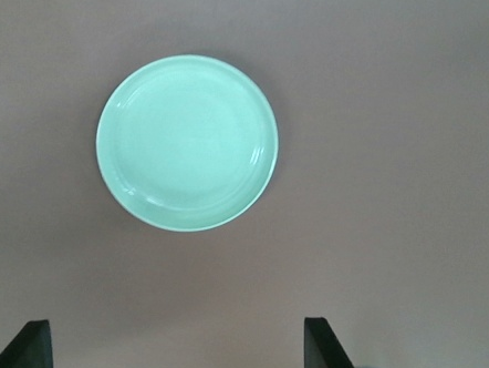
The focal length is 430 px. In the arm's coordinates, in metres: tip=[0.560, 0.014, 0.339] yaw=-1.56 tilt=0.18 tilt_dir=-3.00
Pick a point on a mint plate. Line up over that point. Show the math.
Mint plate: at (187, 142)
Where the gripper would land: (185, 137)
Error right in the image ≈ 0.002 m
Error up in the image ≈ -0.006 m
Image right, in the arm's axes = (cos(yaw), sin(yaw)) = (cos(-1.56), sin(-1.56)) = (0.011, -1.000)
Image up, in the arm's axes = (-sin(yaw), cos(yaw)) = (1.000, 0.011)
Move = error right * image right + error up * image up = 0.002 * (0.011, -1.000) + (-0.006) * (1.000, 0.011) = (-0.006, -0.002) m
Target = tip + move = (0.560, 0.014) + (-0.006, -0.002) = (0.554, 0.012) m
Length of the move = sqrt((-0.006)^2 + (-0.002)^2) = 0.006 m
Lined up already (within 0.02 m)? 0.006 < 0.02, so yes
